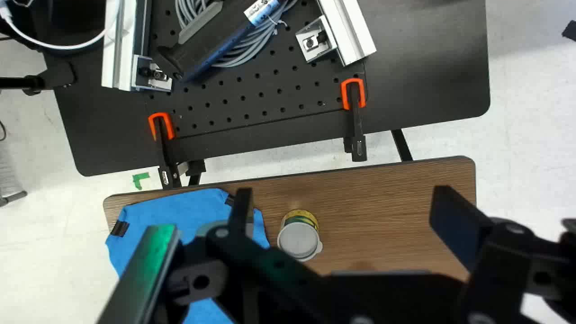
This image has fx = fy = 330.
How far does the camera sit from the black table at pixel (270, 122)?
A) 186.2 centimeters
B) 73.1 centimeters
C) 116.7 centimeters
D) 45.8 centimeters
D
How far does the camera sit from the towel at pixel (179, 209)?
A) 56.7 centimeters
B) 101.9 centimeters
A
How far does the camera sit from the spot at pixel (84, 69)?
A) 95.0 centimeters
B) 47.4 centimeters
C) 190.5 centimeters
B
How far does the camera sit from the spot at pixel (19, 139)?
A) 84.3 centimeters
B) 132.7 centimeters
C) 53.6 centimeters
B
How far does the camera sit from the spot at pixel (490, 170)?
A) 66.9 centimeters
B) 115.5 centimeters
B
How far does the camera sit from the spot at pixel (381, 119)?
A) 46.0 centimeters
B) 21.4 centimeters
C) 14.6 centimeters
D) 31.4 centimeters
A
